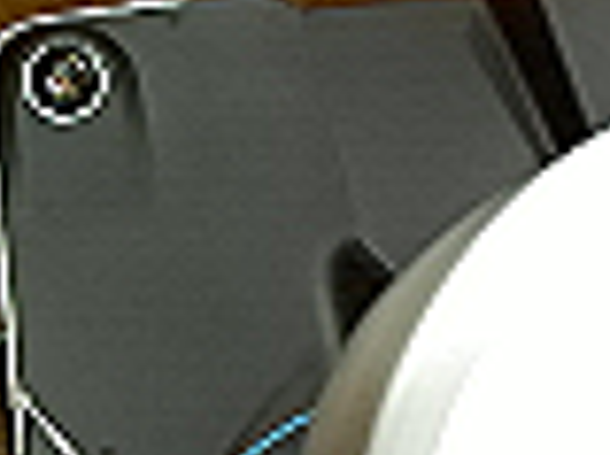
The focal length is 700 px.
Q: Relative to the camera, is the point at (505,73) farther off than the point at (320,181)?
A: yes
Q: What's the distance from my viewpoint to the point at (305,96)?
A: 49.7 centimetres
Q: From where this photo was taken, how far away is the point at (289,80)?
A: 49.5 centimetres
